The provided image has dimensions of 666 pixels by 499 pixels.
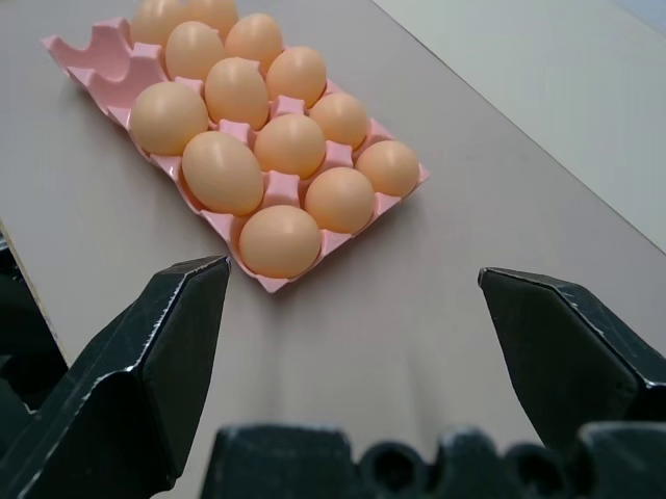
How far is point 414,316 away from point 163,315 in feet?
0.63

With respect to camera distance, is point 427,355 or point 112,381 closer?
point 112,381

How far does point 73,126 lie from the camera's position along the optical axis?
0.27 metres

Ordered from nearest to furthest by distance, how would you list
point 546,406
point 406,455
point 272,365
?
point 406,455 → point 546,406 → point 272,365

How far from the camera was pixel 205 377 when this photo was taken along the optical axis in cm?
8.1

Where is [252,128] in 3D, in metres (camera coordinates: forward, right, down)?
(0.259, -0.048, -0.076)

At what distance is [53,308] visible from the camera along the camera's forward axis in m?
0.21

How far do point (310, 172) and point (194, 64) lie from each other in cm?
10.5

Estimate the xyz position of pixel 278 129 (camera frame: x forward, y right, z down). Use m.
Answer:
(0.239, -0.029, -0.069)

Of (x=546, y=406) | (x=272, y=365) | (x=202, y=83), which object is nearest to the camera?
(x=546, y=406)

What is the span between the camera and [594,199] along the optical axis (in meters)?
0.34

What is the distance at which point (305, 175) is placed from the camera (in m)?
0.24

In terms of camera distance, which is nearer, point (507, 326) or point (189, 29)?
point (507, 326)

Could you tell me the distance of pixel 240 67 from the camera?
0.25m

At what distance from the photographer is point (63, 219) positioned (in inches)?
9.18

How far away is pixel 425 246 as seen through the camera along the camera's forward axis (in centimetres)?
26.8

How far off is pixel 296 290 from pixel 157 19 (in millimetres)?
208

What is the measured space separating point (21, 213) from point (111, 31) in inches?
5.53

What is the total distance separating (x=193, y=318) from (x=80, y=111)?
10.68 inches

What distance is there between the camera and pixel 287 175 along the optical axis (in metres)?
0.24

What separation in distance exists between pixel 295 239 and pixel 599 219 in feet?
0.85

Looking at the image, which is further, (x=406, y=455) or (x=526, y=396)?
(x=526, y=396)

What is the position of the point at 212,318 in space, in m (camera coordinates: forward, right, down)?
(0.087, -0.024, 0.015)
